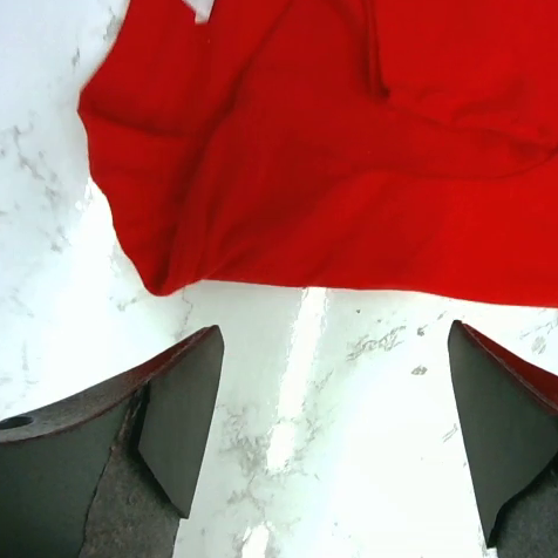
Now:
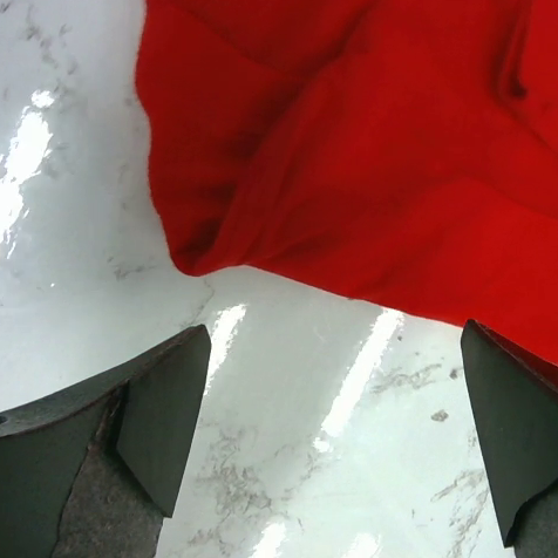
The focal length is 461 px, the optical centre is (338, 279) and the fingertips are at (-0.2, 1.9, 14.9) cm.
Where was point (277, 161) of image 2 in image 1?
[202, 201]
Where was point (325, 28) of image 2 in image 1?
[214, 94]
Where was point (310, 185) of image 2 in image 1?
[236, 211]
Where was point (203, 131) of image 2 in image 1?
[145, 196]
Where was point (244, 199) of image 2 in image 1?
[185, 234]
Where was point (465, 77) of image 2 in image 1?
[340, 94]
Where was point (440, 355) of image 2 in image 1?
[401, 319]
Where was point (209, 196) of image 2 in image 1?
[161, 239]
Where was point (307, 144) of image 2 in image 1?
[224, 182]
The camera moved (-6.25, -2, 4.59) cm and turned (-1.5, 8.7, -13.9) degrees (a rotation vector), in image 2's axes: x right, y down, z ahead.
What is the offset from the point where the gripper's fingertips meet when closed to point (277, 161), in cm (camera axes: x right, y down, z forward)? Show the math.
Match in image 1: (202, 201)
Lens distortion: small
Corrected for the turn = (202, 201) rotated by (1.5, -8.7, 13.9) degrees = (148, 143)
Shift in x = 148 - 277 = -129 px
Pixels from centre = 148 - 338 = -190 px
Depth = (focal length * move right - pixels from centre * move ahead) / shift = (461 * (-6.25) - (-190) * 4.59) / (-129) = (-2881.25 - (-872.1)) / (-129) = -2009.15 / (-129) = 15.6 cm
Right of the camera = (x - centre x) * depth / focal length = (277 - 338) * 15.6 / 461 = -2.1 cm
Down from the camera = (y - centre y) * depth / focal length = (161 - 279) * 15.6 / 461 = -4.0 cm
Offset = (right, down, depth) - fingertips = (-2.1, -4.0, 15.6) - (-0.2, 1.9, 14.9) = (-1.9, -5.9, 0.7) cm
Between the fingers? no
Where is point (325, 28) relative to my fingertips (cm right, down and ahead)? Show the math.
Match in image 1: (214, 94)
Lens distortion: small
Corrected for the turn = (214, 94) rotated by (1.5, -8.7, 13.9) degrees = (188, 36)
Shift in x = 188 - 325 = -137 px
Pixels from centre = 188 - 338 = -150 px
Depth = (focal length * move right - pixels from centre * move ahead) / shift = (461 * (-6.25) - (-150) * 4.59) / (-137) = (-2881.25 - (-688.5)) / (-137) = -2192.75 / (-137) = 16.0 cm
Right of the camera = (x - centre x) * depth / focal length = (325 - 338) * 16.0 / 461 = -0.5 cm
Down from the camera = (y - centre y) * depth / focal length = (28 - 279) * 16.0 / 461 = -8.7 cm
Offset = (right, down, depth) - fingertips = (-0.5, -8.7, 16.0) - (-0.2, 1.9, 14.9) = (-0.3, -10.6, 1.1) cm
Between the fingers? no
